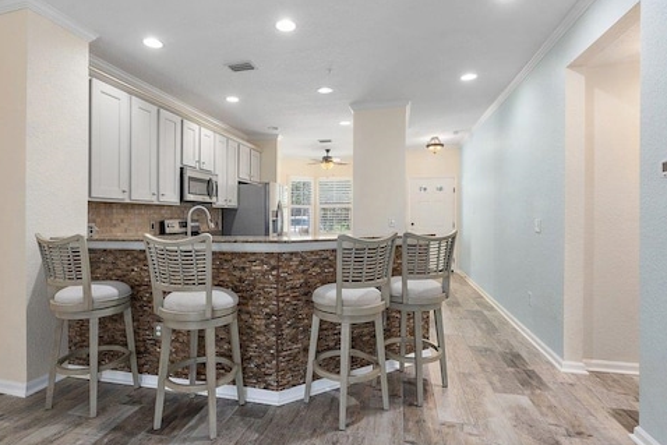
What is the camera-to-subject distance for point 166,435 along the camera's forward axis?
81.2 inches

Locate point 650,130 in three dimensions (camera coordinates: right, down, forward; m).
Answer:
(1.60, -0.46, 2.18)

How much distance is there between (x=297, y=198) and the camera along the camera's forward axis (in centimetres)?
947

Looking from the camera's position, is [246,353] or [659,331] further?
[246,353]

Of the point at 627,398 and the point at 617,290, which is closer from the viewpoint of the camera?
the point at 627,398

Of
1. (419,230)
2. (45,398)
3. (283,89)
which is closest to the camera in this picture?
(45,398)

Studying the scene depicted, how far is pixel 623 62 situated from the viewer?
10.6 ft

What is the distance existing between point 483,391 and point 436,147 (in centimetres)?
497

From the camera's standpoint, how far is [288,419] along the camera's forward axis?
7.54 feet

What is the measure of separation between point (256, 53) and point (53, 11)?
4.97 feet

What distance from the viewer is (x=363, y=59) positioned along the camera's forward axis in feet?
12.5

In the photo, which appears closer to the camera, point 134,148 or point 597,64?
point 597,64

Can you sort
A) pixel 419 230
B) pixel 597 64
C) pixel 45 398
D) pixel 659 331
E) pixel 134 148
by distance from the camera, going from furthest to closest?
1. pixel 419 230
2. pixel 134 148
3. pixel 597 64
4. pixel 45 398
5. pixel 659 331

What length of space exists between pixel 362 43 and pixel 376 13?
500mm

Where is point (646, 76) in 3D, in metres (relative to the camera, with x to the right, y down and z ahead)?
(1.59, -0.74, 2.22)

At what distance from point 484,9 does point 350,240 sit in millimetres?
2009

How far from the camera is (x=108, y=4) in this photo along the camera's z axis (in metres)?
2.74

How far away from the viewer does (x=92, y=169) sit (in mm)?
3308

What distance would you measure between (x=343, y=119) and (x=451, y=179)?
3408mm

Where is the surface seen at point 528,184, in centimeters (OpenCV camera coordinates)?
(190, -36, 411)

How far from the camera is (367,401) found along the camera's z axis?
2584 mm

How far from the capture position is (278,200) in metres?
6.55

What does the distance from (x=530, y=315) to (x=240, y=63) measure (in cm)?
368
